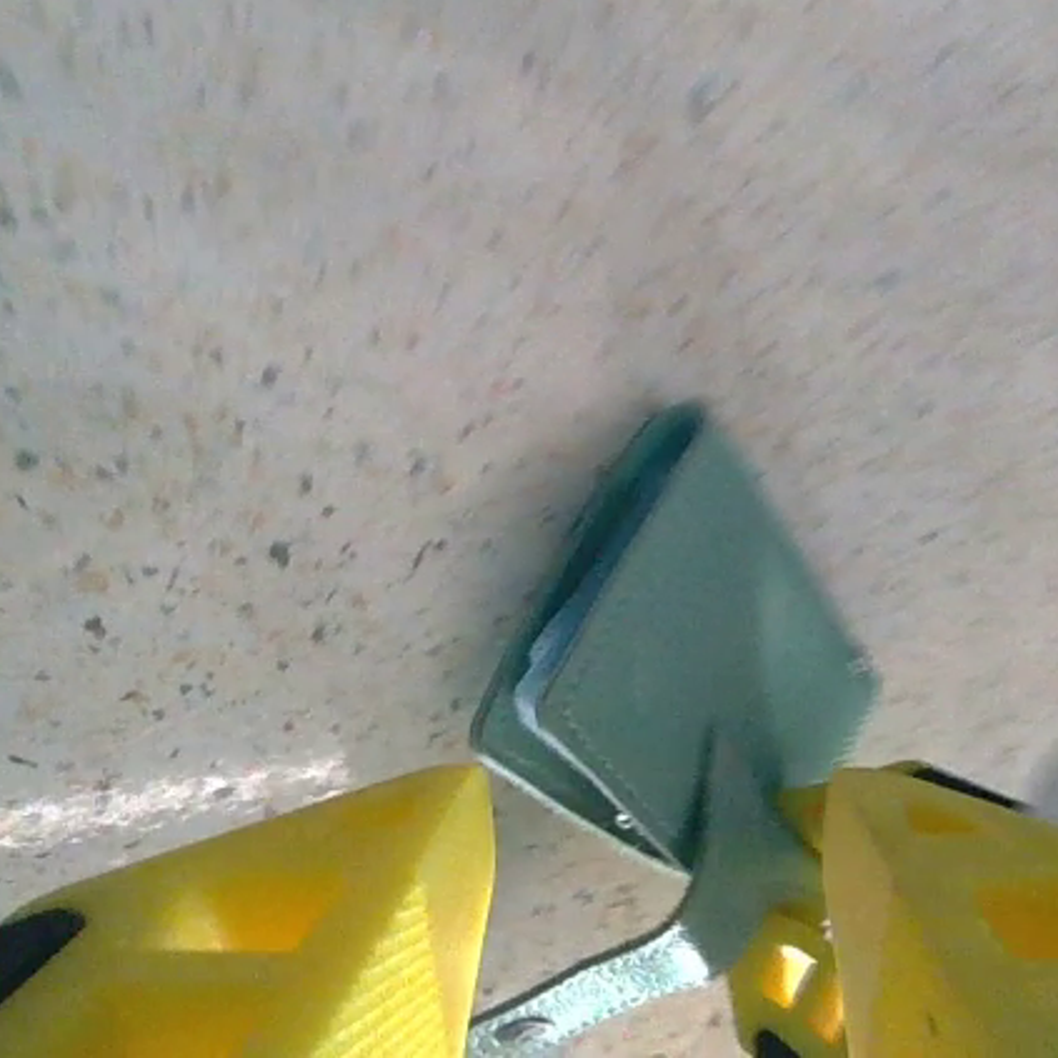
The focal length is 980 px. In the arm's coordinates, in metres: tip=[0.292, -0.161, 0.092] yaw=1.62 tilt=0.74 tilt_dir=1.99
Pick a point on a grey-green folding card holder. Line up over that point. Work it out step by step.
Grey-green folding card holder: pixel (684, 626)
Where the gripper would land: (312, 571)
Error right in the picture: about 0.063 m
Error up in the picture: about -0.019 m
Picture right, in the arm's axes = (cos(yaw), sin(yaw)) = (cos(1.62), sin(1.62)) = (-0.049, 0.999)
Picture up, in the arm's axes = (-sin(yaw), cos(yaw)) = (-0.999, -0.049)
Move = error right * picture right + error up * picture up = 0.063 * (-0.049, 0.999) + (-0.019) * (-0.999, -0.049) = (0.016, 0.064) m
Target = tip + move = (0.292, -0.161) + (0.016, 0.064) = (0.308, -0.097) m
Distance to move = sqrt(0.016^2 + 0.064^2) = 0.066 m
Lined up already (within 0.02 m)? 0.066 >= 0.02, so no
